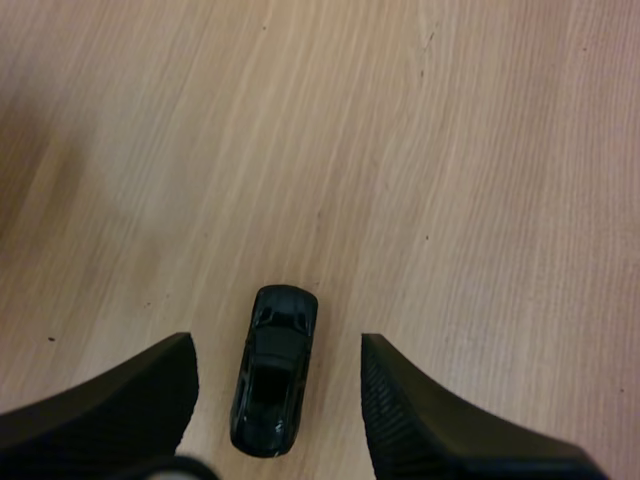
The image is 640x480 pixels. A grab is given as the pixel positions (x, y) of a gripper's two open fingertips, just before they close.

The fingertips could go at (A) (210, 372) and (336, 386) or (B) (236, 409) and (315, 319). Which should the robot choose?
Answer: A

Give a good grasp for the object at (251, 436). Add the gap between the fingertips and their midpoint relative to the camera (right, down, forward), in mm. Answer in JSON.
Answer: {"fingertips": [[219, 352], [334, 373]], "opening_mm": 50, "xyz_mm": [-20, 52, 167]}

